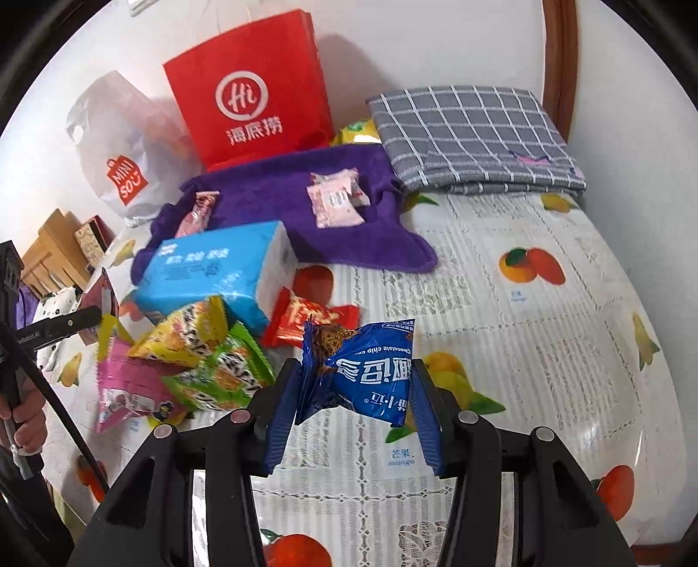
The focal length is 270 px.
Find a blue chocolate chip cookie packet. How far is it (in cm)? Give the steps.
Pixel: (371, 371)
Opposite edges: (301, 371), (410, 373)
Apparent size = √((410 − 301)² + (373 − 371)²) = 109 px
True size ≈ 4.6 cm
Depth = focal length × true size ÷ apparent size = 270 × 4.6 ÷ 109 = 11.4 cm
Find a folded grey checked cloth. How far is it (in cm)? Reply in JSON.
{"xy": [475, 135], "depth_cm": 33.4}
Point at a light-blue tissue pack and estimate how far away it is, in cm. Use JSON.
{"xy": [217, 271], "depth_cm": 19.5}
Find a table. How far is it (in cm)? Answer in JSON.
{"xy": [545, 349], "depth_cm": 18.0}
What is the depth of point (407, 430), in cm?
16.3
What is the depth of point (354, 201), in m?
0.309
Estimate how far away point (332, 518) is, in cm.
13.1
